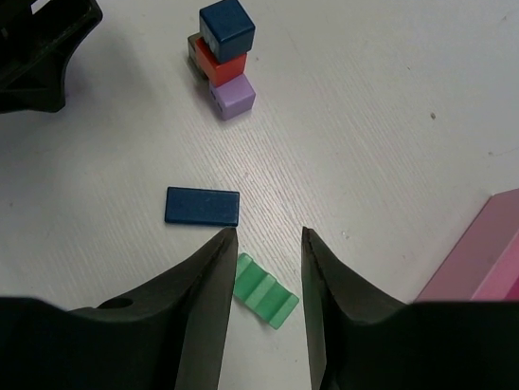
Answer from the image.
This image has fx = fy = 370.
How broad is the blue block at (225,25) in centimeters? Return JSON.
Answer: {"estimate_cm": 3.7}
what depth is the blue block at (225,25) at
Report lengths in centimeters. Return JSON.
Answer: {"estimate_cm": 25.7}
